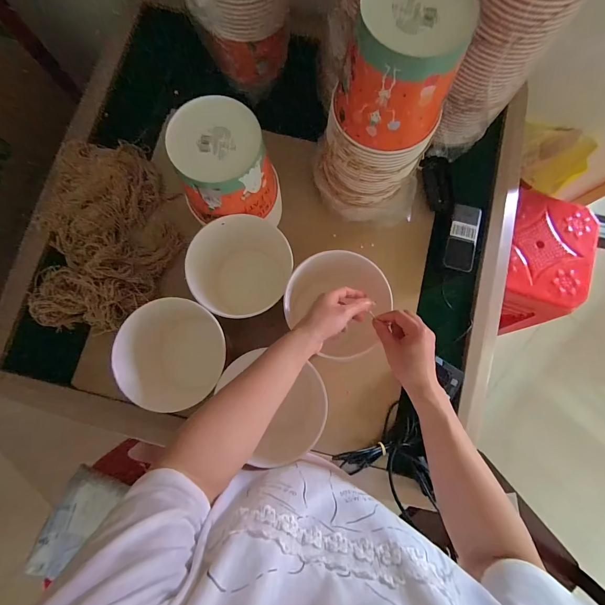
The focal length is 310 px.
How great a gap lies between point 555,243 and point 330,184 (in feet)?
2.052

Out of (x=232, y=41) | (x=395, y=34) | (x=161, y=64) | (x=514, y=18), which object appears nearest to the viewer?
(x=395, y=34)

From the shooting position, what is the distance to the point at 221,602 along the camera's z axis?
0.626 feet

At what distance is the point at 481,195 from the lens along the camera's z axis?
64.0 centimetres

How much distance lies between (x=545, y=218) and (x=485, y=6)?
0.559 m

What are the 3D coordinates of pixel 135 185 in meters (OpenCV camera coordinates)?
(-0.321, -0.225, 0.601)

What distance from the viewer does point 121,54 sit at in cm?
68.1

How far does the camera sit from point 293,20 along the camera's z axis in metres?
0.564

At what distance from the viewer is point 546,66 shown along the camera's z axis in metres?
0.930

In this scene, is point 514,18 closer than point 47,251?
Yes

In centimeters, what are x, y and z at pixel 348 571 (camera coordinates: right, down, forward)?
(3.6, 21.3, 24.7)

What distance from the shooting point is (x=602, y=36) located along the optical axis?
32.05 inches

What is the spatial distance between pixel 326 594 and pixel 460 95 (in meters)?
0.712

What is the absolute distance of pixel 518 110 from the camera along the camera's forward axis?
662 mm

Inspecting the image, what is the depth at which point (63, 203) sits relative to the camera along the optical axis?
1.930 feet

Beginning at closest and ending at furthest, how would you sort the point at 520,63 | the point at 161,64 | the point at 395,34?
the point at 395,34 < the point at 520,63 < the point at 161,64

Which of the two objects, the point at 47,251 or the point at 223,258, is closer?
the point at 223,258

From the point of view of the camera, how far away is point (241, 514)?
0.885 ft

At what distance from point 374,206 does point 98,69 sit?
661mm

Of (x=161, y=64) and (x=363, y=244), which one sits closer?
(x=363, y=244)

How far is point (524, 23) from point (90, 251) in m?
0.752

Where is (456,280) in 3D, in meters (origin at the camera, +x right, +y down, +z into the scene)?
(0.295, -0.042, 0.595)

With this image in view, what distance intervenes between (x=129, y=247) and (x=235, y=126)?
316 millimetres
